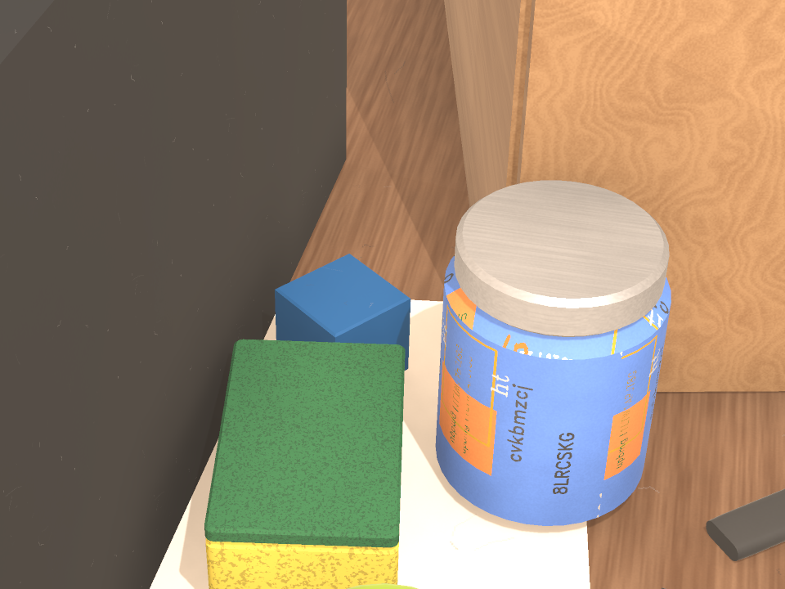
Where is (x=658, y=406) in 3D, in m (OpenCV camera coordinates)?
(0.099, 0.042, 0.591)

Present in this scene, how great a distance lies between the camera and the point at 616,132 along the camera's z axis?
52.3cm

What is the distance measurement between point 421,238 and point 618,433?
182mm

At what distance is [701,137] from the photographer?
52.6 centimetres

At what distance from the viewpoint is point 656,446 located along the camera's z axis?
57.4 centimetres

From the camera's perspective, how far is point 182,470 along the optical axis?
53.1 cm

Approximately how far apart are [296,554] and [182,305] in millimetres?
86

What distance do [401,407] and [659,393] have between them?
0.386 ft

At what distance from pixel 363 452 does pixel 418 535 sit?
0.135 feet

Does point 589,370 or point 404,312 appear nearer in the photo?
point 589,370

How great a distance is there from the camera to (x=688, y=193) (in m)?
0.539

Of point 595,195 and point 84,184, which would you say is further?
point 595,195

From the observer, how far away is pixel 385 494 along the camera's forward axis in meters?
0.498

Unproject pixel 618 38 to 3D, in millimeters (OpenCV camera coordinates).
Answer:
(71, -81, 502)

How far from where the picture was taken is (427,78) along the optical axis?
776 mm

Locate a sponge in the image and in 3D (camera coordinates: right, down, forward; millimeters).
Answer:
(307, 467), at (-27, 55, 507)

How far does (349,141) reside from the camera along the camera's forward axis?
2.395 feet
